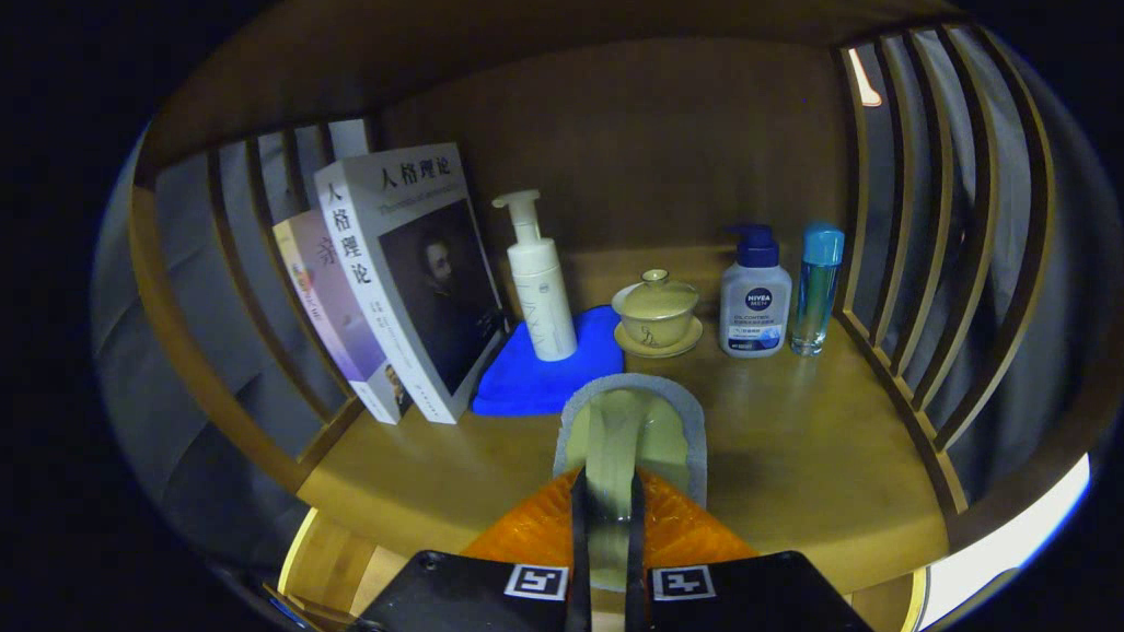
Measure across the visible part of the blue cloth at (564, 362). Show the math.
Real size ≈ 13.1 cm
Endpoints: (481, 380), (621, 351)
Size in pixels = sqrt((621 - 481)^2 + (380 - 351)^2) = 143 px
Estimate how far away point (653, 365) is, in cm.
33.5
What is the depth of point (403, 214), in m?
0.228
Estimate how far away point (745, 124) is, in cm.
27.4
